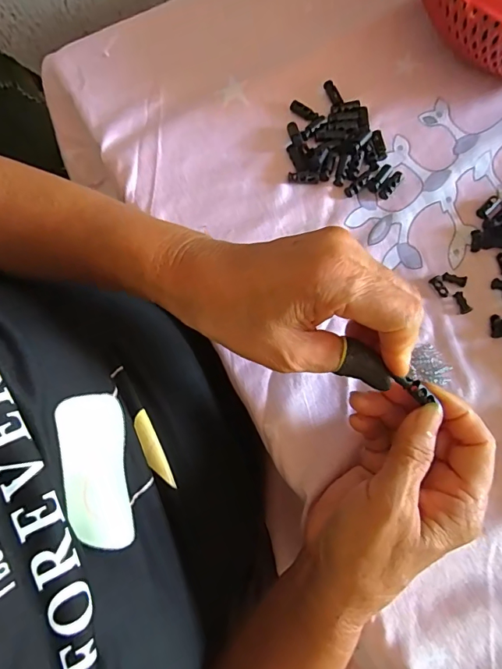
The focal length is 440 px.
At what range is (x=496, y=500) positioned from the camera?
0.28 meters

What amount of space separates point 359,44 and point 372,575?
421mm

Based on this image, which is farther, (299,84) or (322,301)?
(299,84)

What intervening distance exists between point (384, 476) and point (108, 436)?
150 millimetres

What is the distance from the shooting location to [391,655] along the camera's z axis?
0.26m

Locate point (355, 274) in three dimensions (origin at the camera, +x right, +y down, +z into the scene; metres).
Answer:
(0.047, -0.027, 0.196)

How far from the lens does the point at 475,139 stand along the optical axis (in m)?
0.36

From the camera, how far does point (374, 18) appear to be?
0.40 meters

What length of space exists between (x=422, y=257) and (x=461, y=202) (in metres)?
0.06

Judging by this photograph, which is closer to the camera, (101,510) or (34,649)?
(34,649)

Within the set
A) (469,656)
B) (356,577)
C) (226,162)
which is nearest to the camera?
(356,577)

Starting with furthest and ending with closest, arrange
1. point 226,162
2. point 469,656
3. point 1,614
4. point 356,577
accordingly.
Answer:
point 226,162, point 469,656, point 356,577, point 1,614

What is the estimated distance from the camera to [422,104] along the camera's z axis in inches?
14.65

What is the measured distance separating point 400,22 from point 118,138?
27.5 cm

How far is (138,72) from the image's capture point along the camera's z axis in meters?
0.39

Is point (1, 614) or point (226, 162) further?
point (226, 162)

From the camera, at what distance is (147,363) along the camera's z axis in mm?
282

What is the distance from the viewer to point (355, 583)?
220 millimetres

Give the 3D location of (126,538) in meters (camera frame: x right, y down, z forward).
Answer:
(-0.063, 0.104, 0.222)

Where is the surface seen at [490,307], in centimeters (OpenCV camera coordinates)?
(17.7, -2.0, 32.2)

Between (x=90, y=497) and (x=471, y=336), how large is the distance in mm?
273

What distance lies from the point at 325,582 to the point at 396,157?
1.035ft

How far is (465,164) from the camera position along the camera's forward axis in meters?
0.35
